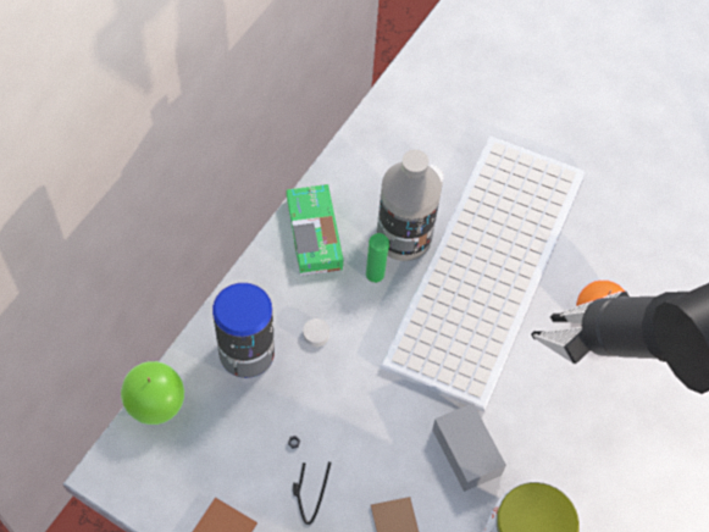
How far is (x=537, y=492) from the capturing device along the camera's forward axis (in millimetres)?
1197

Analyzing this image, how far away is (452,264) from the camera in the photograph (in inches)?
56.60

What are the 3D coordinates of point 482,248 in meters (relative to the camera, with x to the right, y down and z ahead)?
(0.157, -0.022, 1.447)

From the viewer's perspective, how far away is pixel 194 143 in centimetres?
174.2

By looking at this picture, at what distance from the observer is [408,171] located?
4.326 ft

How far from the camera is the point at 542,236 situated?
1458 mm

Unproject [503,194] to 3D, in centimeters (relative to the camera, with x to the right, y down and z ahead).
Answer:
(18.6, -8.9, 148.5)

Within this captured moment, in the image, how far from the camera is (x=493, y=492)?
4.314 feet

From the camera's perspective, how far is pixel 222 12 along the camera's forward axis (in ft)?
5.278

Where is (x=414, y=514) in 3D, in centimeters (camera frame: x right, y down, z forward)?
(6.6, 27.3, 129.3)

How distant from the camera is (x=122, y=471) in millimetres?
1309

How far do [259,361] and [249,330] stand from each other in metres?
0.082

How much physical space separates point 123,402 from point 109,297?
0.468 metres

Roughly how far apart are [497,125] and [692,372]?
614mm

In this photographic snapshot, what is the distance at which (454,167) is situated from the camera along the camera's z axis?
152.3cm
